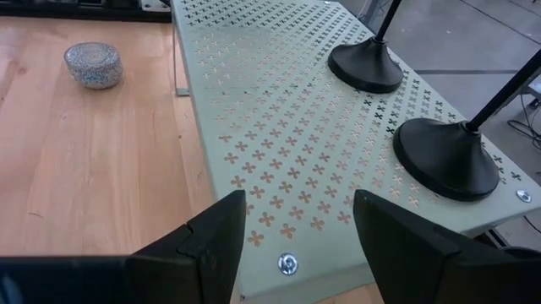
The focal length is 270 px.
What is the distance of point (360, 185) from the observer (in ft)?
0.509

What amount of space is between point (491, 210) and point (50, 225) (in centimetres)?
33.7

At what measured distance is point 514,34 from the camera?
3669mm

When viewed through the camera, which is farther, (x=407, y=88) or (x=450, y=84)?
(x=450, y=84)

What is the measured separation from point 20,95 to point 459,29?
14.503 feet

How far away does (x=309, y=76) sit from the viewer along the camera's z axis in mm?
223

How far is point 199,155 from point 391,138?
213mm

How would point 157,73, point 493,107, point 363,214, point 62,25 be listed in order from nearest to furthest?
point 363,214
point 493,107
point 157,73
point 62,25

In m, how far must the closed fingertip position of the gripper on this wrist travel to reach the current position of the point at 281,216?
0.027

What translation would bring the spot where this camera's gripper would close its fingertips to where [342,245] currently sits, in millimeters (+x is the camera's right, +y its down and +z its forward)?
(23, 25, 19)

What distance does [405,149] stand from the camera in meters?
0.173

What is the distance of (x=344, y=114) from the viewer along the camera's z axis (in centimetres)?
19.7

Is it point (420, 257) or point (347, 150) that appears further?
point (347, 150)

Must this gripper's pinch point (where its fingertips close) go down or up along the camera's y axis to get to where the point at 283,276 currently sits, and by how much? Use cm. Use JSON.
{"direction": "down", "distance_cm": 3.3}

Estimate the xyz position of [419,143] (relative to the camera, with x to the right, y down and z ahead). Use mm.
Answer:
(94, -7, 174)

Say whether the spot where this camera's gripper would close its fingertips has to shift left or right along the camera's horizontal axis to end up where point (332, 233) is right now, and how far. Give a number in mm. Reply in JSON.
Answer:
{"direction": "right", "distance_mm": 19}

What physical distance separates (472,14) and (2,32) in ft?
17.094

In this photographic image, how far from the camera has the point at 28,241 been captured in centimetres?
22.6

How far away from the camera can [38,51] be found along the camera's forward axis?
1.274ft

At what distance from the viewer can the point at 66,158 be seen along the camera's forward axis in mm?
284

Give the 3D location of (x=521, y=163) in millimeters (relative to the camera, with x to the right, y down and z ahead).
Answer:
(1662, 66, 1805)

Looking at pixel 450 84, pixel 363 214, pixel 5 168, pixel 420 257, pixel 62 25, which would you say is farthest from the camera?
pixel 450 84

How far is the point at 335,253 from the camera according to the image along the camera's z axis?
0.409 ft

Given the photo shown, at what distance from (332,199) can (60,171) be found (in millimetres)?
278

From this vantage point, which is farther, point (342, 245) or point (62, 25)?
point (62, 25)

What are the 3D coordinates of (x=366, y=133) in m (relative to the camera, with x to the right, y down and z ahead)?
(0.065, -0.013, 0.187)

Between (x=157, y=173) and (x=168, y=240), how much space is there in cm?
24.8
